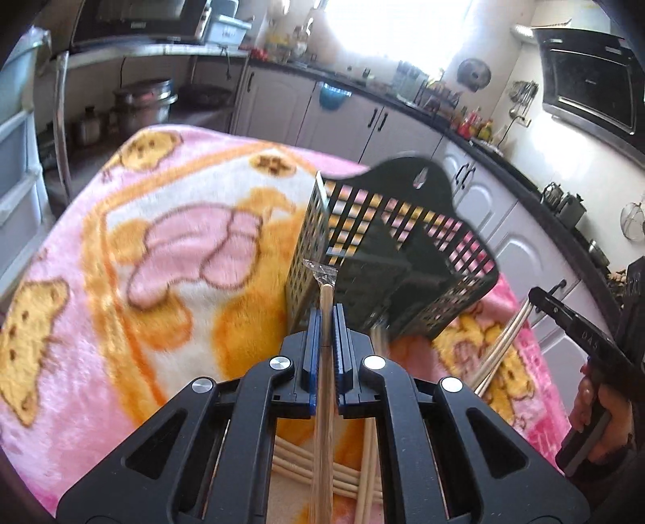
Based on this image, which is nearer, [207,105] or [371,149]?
[207,105]

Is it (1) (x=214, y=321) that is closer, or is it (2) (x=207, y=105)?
(1) (x=214, y=321)

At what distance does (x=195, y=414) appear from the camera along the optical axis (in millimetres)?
52

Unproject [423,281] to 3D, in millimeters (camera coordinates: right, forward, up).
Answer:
(77, 178, -18)

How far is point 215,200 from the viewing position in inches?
12.47

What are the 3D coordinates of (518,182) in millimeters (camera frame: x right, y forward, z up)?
(704, 653, 266)

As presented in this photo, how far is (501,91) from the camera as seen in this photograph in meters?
1.318

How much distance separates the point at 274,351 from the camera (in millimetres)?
201

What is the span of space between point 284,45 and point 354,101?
75.0 cm

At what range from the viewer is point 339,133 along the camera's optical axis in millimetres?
1351

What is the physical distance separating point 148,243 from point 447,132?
155.6 centimetres

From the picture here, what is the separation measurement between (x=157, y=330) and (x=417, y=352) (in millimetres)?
261

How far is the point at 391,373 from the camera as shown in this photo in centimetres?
7.0

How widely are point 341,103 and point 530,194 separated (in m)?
1.051

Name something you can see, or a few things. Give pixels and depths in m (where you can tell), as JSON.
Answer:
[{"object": "basket", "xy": [386, 257]}, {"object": "blanket", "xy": [121, 282], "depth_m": 0.185}]

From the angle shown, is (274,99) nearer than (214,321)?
No

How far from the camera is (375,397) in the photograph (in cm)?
6.7

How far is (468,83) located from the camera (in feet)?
4.488
